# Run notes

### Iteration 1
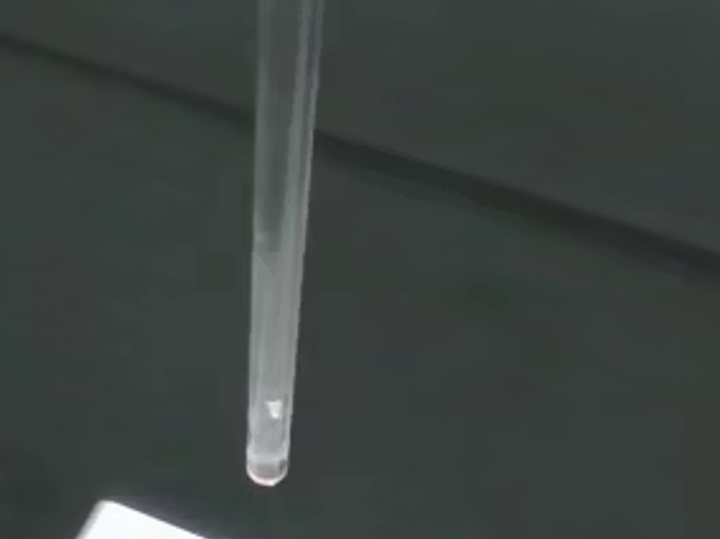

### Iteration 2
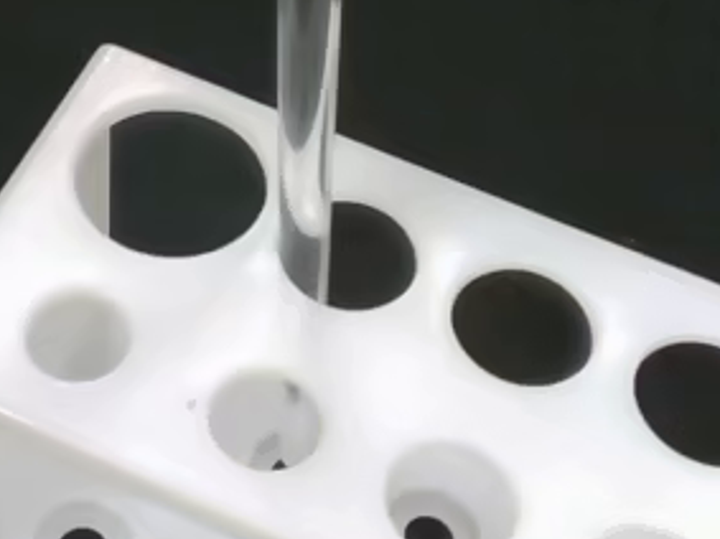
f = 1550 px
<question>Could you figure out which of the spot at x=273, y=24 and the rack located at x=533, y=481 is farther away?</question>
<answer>spot at x=273, y=24</answer>
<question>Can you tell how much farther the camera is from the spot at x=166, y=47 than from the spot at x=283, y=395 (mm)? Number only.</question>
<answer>150</answer>
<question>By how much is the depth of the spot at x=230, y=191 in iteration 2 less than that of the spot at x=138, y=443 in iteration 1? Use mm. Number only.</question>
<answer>119</answer>
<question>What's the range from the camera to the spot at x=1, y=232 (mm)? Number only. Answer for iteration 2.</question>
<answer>234</answer>
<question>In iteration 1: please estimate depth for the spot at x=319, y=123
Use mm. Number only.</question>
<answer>595</answer>
